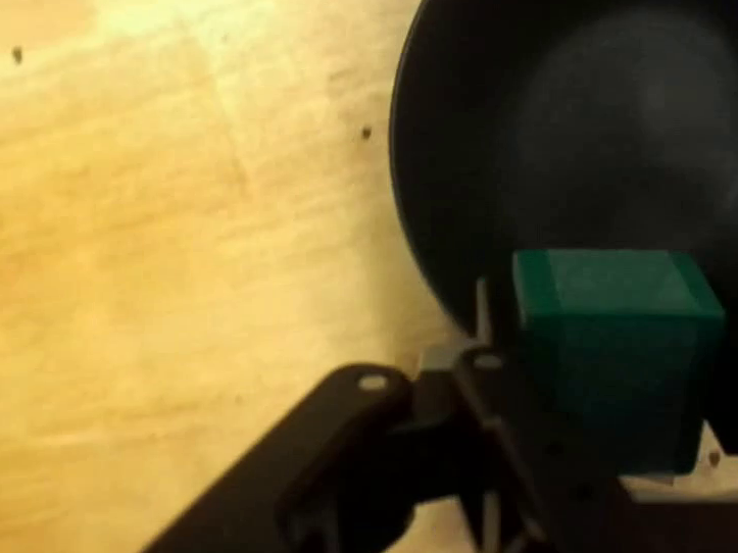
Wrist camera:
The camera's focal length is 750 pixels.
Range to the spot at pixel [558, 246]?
Approximately 31.4 cm
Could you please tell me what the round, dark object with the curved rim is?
It looks like a black bowl.
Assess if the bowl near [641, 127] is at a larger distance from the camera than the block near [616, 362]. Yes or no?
Yes
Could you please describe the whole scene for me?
The view looks down at a pale yellowish wooden surface with a few small dark spots. A round black dish is partly in view on the right, with a green block in front of it. Dark, blurry gripper parts reach in from the bottom of the picture.
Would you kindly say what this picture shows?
A dark robotic gripper is at a green block, with a round black dish beneath or behind it on a light wooden surface.
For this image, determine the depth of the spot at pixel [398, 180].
Approximately 26.0 cm
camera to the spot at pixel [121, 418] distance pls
Approximately 36.5 cm
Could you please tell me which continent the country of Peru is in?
Peru is in South America.
